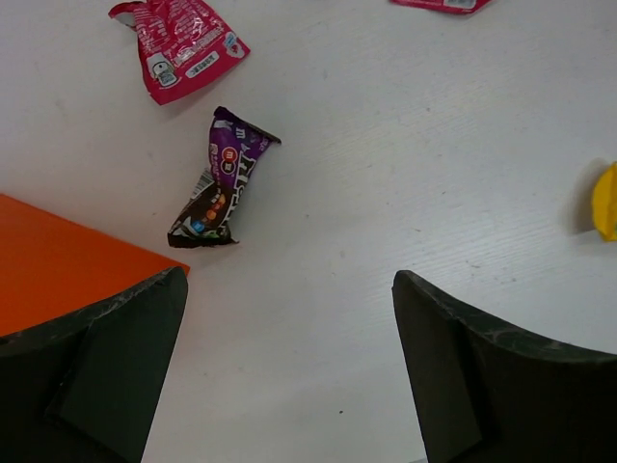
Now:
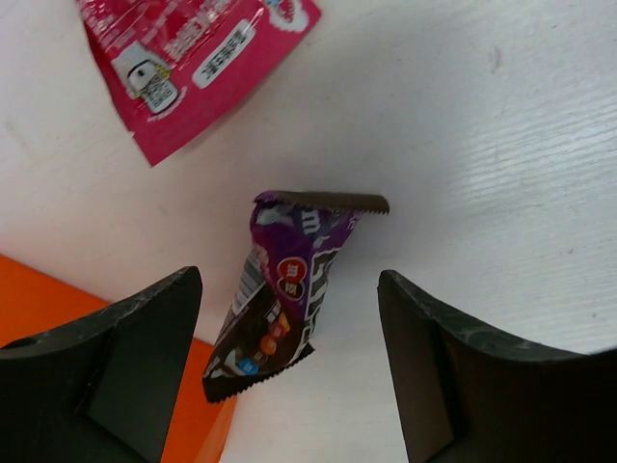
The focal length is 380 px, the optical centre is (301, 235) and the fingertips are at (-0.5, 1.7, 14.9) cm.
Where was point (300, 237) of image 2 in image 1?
[234, 140]
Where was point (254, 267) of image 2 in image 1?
[206, 177]
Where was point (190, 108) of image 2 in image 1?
[182, 86]
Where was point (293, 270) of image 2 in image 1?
[230, 155]
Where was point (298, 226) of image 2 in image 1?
[234, 133]
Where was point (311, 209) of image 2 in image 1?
[241, 128]
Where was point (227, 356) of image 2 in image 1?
[185, 219]
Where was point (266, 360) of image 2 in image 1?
[209, 222]
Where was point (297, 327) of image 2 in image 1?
[229, 195]
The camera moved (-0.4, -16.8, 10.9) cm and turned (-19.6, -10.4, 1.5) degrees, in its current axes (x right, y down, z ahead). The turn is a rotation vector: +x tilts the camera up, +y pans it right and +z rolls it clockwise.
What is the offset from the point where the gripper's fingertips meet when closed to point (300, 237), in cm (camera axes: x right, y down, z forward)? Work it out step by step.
Same point in image 1: (234, 140)
Lens distortion: small
Without the rotation = (234, 140) rotated by (19.6, 10.4, -1.5) degrees = (295, -13)
Shift in y = -13 − 237 = -250 px
Pixels from centre = -13 − 235 = -248 px
Depth = (focal length × move down − pixels from centre × move ahead) / shift = (380 × (-16.8) − (-248) × 10.9) / (-250) = (-6384 − (-2703.2)) / (-250) = -3680.8 / (-250) = 14.7 cm
Right of the camera = (x − centre x) × depth / focal length = (300 − 301) × 14.7 / 380 = 0.0 cm
Down from the camera = (y − centre y) × depth / focal length = (237 − 235) × 14.7 / 380 = 0.1 cm
From the fingertips = (right, down, depth) − fingertips = (0.0, 0.1, 14.7) − (-0.5, 1.7, 14.9) = (0.5, -1.6, -0.2) cm
Between the fingers? maybe
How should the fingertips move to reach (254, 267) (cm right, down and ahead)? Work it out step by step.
Same point in image 1: (206, 177)
Lens distortion: small
Without the rotation = (206, 177) rotated by (19.6, 10.4, -1.5) degrees = (267, 37)
Shift in y = 37 − 267 = -230 px
Pixels from centre = 37 − 235 = -198 px
Depth = (focal length × move down − pixels from centre × move ahead) / shift = (380 × (-16.8) − (-198) × 10.9) / (-230) = (-6384 − (-2158.2)) / (-230) = -4225.8 / (-230) = 18.4 cm
Right of the camera = (x − centre x) × depth / focal length = (254 − 301) × 18.4 / 380 = -2.3 cm
Down from the camera = (y − centre y) × depth / focal length = (267 − 235) × 18.4 / 380 = 1.5 cm
From the fingertips = (right, down, depth) − fingertips = (-2.3, 1.5, 18.4) − (-0.5, 1.7, 14.9) = (-1.8, -0.2, 3.5) cm
Between the fingers? no
